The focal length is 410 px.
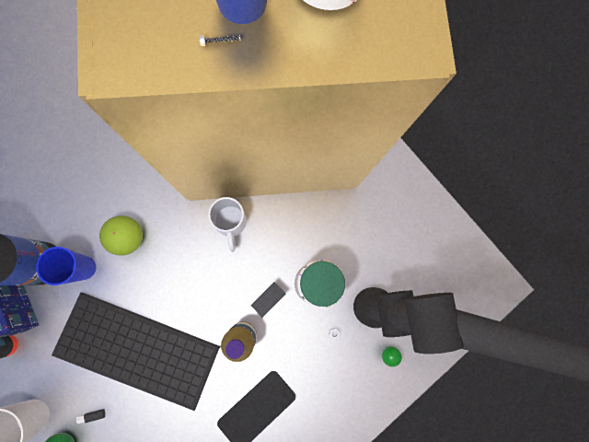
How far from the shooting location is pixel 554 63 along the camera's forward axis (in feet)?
6.635

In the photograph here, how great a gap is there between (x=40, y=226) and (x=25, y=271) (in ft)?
0.529

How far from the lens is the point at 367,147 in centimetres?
61.9

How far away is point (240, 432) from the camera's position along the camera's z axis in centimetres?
80.5

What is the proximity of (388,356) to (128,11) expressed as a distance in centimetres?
71.7

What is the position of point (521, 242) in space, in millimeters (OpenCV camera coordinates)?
(1035, 99, 1879)

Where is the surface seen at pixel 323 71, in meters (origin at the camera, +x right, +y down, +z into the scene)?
(0.029, -0.148, 0.408)

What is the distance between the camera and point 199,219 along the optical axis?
0.871m

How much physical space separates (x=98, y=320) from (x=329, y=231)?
49.9 centimetres

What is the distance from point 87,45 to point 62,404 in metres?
0.712

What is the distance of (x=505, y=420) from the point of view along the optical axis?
5.771 feet

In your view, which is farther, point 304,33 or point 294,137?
point 294,137

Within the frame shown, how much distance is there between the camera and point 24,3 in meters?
0.924

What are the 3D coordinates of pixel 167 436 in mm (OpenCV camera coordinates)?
(-247, 422, 805)

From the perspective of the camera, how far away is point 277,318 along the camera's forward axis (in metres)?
0.849

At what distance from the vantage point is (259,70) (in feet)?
1.329

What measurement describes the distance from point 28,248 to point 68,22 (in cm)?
52.8

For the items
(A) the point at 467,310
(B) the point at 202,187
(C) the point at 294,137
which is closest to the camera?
(C) the point at 294,137

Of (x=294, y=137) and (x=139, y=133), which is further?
(x=294, y=137)

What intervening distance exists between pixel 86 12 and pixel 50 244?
0.572 m

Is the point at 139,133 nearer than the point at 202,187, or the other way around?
the point at 139,133

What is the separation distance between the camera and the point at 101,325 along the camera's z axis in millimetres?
813

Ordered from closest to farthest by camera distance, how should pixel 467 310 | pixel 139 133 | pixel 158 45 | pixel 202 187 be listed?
pixel 158 45 < pixel 139 133 < pixel 202 187 < pixel 467 310
